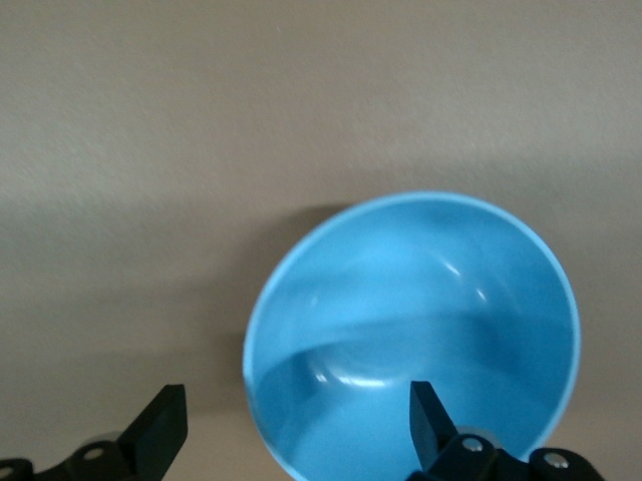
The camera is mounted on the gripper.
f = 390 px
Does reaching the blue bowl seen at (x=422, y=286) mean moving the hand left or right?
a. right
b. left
a
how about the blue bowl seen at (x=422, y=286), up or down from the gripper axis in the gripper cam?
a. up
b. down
a
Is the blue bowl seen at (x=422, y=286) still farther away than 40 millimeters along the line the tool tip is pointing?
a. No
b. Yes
a
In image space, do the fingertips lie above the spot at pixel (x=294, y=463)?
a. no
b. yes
b
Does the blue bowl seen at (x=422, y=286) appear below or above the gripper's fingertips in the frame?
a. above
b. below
a
